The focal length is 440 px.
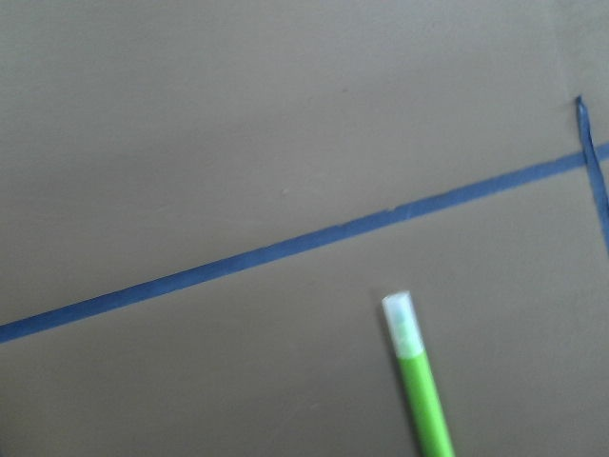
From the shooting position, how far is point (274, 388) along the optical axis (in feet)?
0.892

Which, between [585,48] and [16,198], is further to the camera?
[585,48]

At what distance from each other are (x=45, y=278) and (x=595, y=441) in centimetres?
36.2

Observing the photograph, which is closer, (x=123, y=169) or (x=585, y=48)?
(x=123, y=169)

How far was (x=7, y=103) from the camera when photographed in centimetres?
25.5

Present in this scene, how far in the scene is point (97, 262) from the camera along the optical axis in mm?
262

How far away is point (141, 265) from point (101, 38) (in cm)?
13.5

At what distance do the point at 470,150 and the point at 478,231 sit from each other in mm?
51

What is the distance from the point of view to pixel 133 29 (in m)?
0.260

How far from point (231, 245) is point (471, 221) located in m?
0.150

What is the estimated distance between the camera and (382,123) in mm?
273

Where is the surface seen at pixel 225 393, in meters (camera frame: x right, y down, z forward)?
(-0.048, 0.099, 0.270)

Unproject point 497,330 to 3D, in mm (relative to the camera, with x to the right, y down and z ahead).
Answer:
(122, 64, 282)

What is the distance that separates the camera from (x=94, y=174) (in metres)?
0.260

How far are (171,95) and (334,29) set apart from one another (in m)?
0.106

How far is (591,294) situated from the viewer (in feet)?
0.940

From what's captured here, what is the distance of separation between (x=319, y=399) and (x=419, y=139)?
0.567ft

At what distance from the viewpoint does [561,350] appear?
28.6cm

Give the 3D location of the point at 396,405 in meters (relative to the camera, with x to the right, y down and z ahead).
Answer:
(0.057, 0.109, 0.278)

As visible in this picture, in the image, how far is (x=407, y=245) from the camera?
0.906 ft

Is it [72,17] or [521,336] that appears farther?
[521,336]
